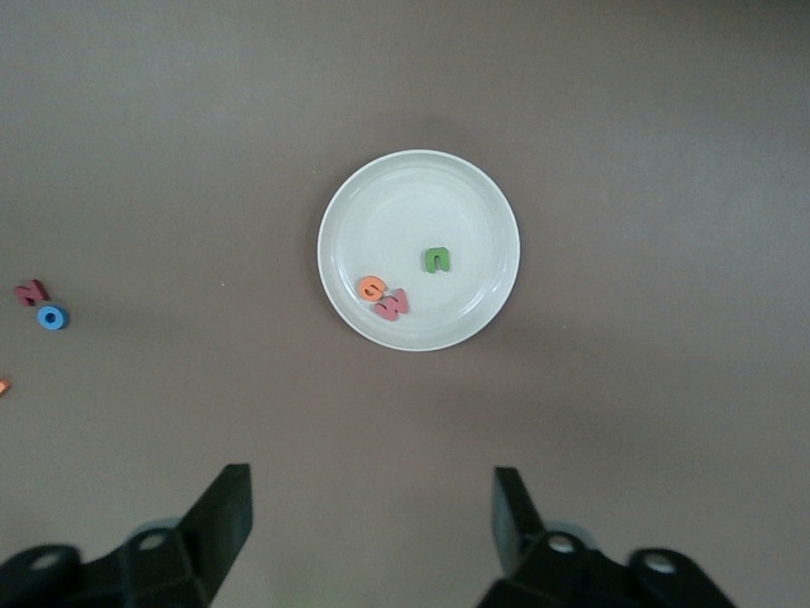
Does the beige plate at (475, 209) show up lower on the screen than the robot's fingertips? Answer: no
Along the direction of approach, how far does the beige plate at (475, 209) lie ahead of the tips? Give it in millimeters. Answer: ~337 millimetres
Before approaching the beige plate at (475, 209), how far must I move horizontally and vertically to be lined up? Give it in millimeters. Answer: right 80 millimetres, up 117 millimetres
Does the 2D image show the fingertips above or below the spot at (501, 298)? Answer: below
